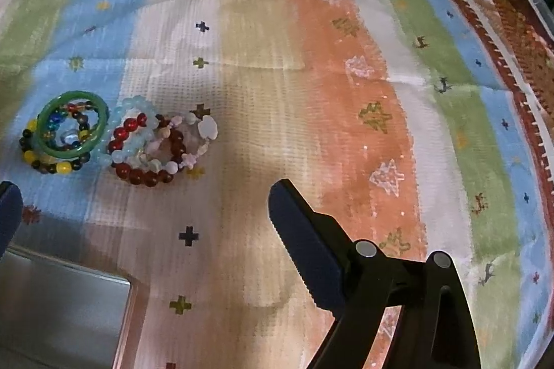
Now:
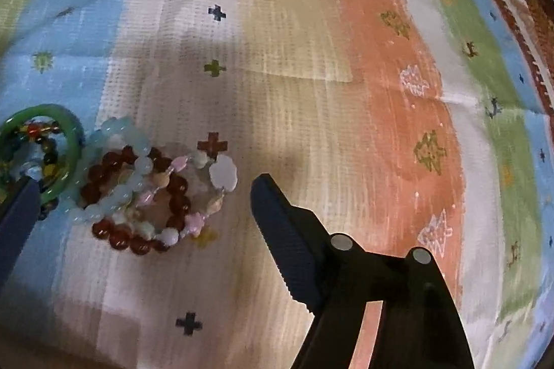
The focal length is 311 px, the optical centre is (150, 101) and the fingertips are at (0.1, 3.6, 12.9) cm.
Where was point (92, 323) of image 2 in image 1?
[115, 242]
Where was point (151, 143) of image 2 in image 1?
[157, 112]
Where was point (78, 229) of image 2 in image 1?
[106, 172]
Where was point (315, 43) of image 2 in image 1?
[275, 44]
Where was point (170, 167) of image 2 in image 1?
[170, 123]
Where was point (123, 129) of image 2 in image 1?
[137, 103]
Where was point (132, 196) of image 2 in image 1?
[145, 144]
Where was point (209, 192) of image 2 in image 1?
[198, 142]
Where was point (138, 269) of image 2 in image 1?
[149, 197]
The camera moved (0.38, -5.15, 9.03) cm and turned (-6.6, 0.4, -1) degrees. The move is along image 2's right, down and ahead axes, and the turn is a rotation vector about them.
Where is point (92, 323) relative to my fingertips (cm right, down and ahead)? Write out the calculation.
In image 1: (115, 242)
Lens distortion: too large to triangulate
Depth by eye ~ 15.4 cm
Right of the camera ~ -3.6 cm
Down from the camera ~ 13.8 cm
From the fingertips = (right, down, depth) - fingertips = (-3.6, 13.8, 15.4) - (0.1, 3.6, 12.9) = (-3.7, 10.2, 2.5) cm
Between the fingers? no
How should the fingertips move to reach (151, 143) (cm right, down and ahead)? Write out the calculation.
In image 1: (157, 112)
Lens distortion: small
With the camera's turn undone = (157, 112) rotated by (6.6, -0.4, 1) degrees = (155, 76)
Disparity in y = 76 - 143 = -67 px
Pixels from centre = 76 - 101 = -25 px
Depth = (focal length * move down - pixels from centre * move ahead) / disparity = (311 * (-5.15) - (-25) * 9.03) / (-67) = (-1601.65 - (-225.75)) / (-67) = -1375.9 / (-67) = 20.5 cm
Right of the camera = (x - centre x) * depth / focal length = (151 - 150) * 20.5 / 311 = 0.1 cm
Down from the camera = (y - centre y) * depth / focal length = (143 - 101) * 20.5 / 311 = 2.8 cm
From the fingertips = (right, down, depth) - fingertips = (0.1, 2.8, 20.5) - (0.1, 3.6, 12.9) = (0.0, -0.8, 7.6) cm
Between the fingers? no
